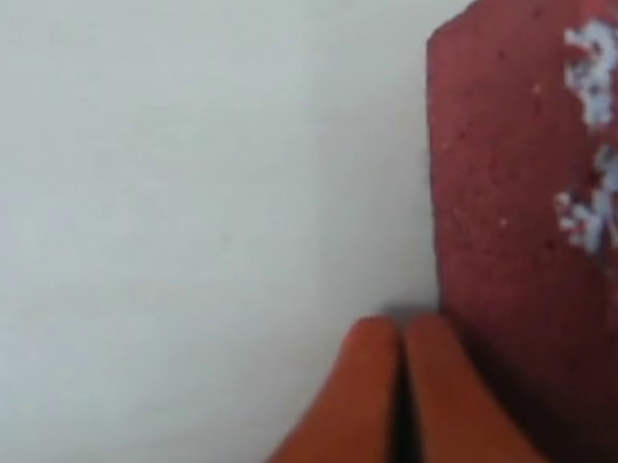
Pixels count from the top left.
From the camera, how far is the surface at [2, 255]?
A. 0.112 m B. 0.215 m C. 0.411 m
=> A.
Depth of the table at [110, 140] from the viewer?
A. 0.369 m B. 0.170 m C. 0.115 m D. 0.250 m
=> C.
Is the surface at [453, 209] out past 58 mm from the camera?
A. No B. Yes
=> B.
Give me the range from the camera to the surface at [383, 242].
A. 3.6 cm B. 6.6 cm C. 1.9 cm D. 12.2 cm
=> D.
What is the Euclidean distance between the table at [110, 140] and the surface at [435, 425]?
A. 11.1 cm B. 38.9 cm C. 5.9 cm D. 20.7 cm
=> C.
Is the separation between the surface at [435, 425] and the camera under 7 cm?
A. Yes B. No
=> B.
